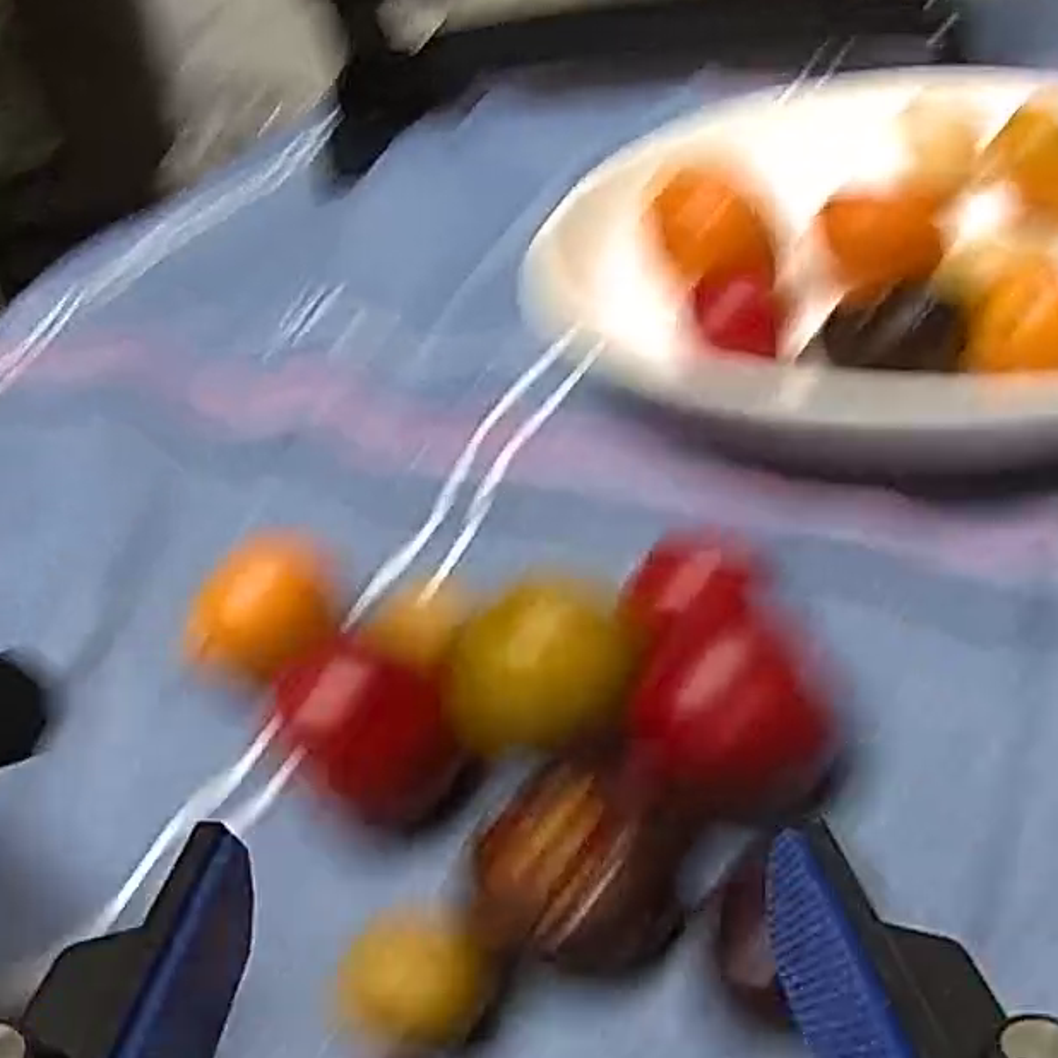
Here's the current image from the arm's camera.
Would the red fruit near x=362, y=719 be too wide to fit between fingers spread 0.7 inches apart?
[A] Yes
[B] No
A
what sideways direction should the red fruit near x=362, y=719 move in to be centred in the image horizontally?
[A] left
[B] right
B
